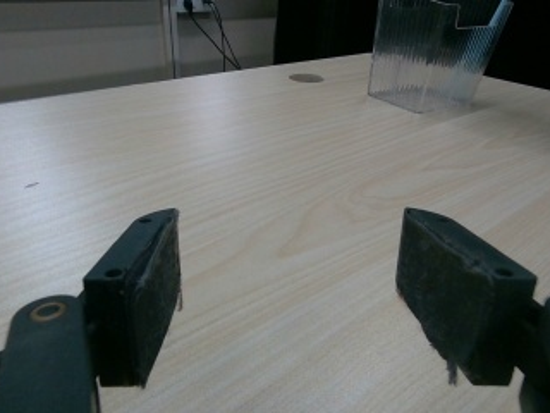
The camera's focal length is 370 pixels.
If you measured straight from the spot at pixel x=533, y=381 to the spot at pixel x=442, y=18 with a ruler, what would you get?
~36.8 cm
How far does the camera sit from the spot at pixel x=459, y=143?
~33.8 cm
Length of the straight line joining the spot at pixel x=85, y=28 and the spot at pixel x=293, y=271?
~138.0 cm
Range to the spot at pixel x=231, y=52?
~159.6 cm
